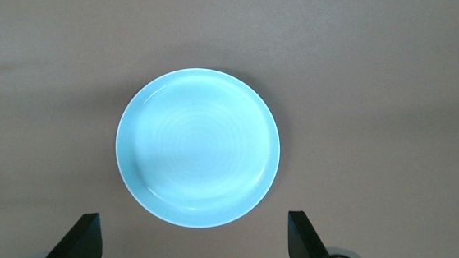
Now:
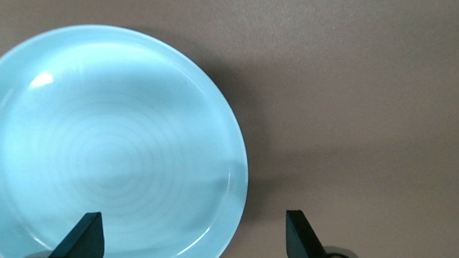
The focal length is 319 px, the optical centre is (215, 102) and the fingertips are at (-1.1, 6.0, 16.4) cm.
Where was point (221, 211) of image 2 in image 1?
[264, 171]
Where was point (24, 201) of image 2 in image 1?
[144, 168]
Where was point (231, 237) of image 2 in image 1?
[270, 185]
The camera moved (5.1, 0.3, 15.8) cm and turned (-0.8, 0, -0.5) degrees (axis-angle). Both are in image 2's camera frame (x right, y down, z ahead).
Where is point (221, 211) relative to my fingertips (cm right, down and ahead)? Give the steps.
Same point in image 1: (264, 171)
Lens distortion: small
Corrected for the turn = (264, 171) rotated by (0.8, 0, 0.5) degrees = (263, 167)
Shift in y = 167 - 211 = -44 px
Pixels from centre = 167 - 102 = 65 px
Depth = (focal length * move down - pixels from centre * move ahead) / shift = (319 * 0.3 - 65 * 15.8) / (-44) = (95.7 - 1027) / (-44) = -931.3 / (-44) = 21.2 cm
Right of the camera = (x - centre x) * depth / focal length = (221 - 215) * 21.2 / 319 = 0.4 cm
Down from the camera = (y - centre y) * depth / focal length = (211 - 102) * 21.2 / 319 = 7.2 cm
From the fingertips = (right, down, depth) - fingertips = (0.4, 7.2, 21.2) - (-1.1, 6.0, 16.4) = (1.5, 1.2, 4.8) cm
If I closed now, would that point be between the fingertips? no
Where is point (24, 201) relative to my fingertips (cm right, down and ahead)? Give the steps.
Same point in image 1: (144, 168)
Lens distortion: small
Corrected for the turn = (144, 168) rotated by (0.8, 0, 0.5) degrees = (144, 163)
Shift in x = 144 - 24 = 120 px
Pixels from centre = 144 - 215 = -71 px
Depth = (focal length * move right - pixels from centre * move ahead) / shift = (319 * 5.1 - (-71) * 15.8) / 120 = (1626.9 - (-1121.8)) / 120 = 2748.7 / 120 = 22.9 cm
Right of the camera ≈ -13.9 cm
Down from the camera ≈ 7.2 cm
From the fingertips = (right, down, depth) - fingertips = (-13.9, 7.2, 22.9) - (-1.1, 6.0, 16.4) = (-12.8, 1.2, 6.5) cm
If I closed now, would that point be between the fingertips? no
